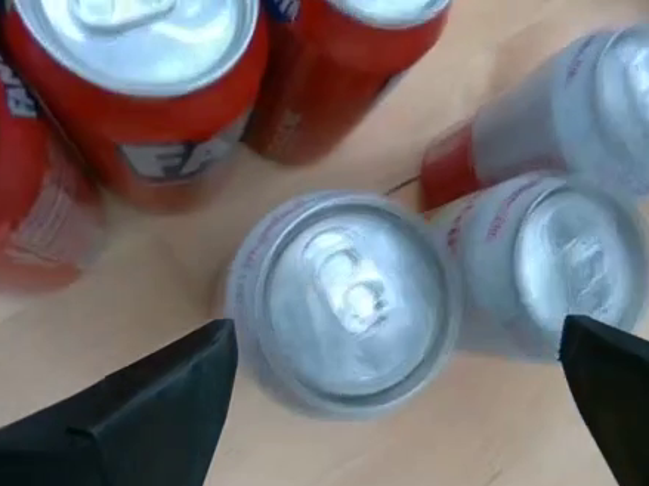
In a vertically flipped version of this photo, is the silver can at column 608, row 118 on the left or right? right
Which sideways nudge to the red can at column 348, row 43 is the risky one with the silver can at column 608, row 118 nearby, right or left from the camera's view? right
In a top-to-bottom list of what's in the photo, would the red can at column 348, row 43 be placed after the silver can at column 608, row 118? no
